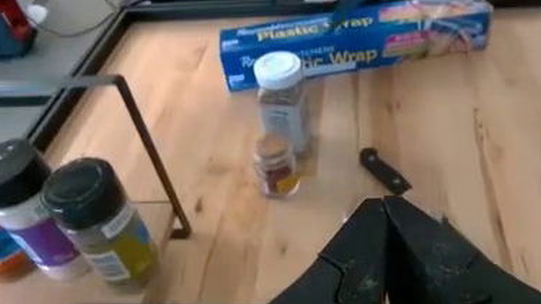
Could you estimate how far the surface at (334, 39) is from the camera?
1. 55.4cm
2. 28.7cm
1
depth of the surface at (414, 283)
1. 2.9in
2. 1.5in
1
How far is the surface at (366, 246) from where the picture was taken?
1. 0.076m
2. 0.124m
1
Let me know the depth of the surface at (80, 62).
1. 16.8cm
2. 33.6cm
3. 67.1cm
3
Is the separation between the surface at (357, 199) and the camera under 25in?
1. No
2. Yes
2
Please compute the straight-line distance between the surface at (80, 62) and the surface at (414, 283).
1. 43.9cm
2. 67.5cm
2
